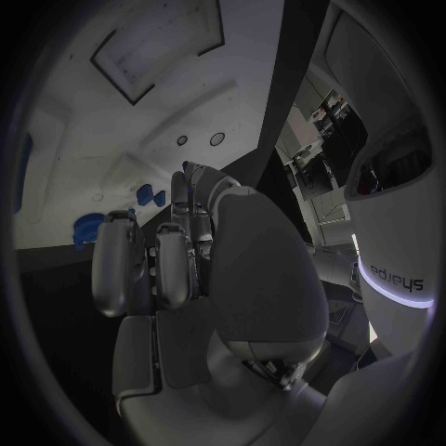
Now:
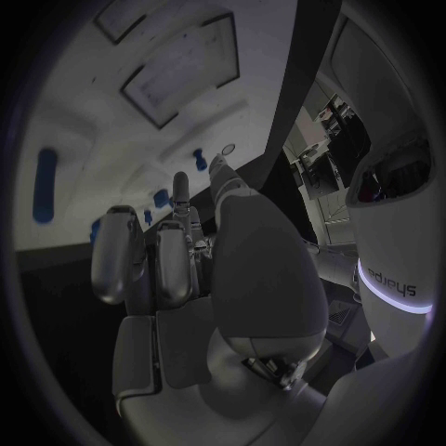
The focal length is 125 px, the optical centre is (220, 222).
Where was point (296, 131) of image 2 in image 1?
[289, 131]
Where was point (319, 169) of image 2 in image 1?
[312, 170]
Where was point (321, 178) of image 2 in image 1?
[314, 179]
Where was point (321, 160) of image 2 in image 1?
[315, 161]
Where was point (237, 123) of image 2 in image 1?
[226, 106]
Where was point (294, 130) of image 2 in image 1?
[286, 129]
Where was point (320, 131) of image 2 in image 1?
[313, 132]
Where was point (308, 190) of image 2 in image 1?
[302, 191]
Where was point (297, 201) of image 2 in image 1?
[292, 202]
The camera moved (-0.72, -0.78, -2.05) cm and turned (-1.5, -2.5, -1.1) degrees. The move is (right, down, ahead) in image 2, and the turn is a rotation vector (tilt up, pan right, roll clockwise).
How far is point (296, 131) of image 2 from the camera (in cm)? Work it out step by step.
Same point in image 1: (289, 131)
Lens distortion: too large to triangulate
Depth by eye ≈ 109.8 cm
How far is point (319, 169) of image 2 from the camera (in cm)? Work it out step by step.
Same point in image 1: (312, 170)
Lens distortion: too large to triangulate
Depth by eye ≈ 120.4 cm
